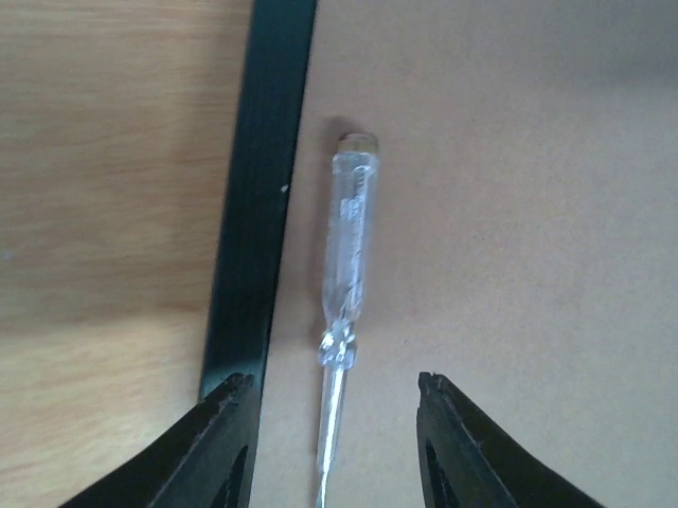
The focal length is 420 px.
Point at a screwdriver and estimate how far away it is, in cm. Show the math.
Pixel: (356, 158)
Edge pixels: (318, 480), (359, 134)
Size in the image = √((359 − 318)² + (480 − 134)²) = 348 px
Actual size ≈ 12.1 cm
Distance = focal length × actual size ÷ size in the image = 420 × 12.1 ÷ 348 = 14.6 cm
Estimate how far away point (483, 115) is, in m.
0.15
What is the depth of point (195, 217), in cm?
14.6
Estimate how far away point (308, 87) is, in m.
0.14
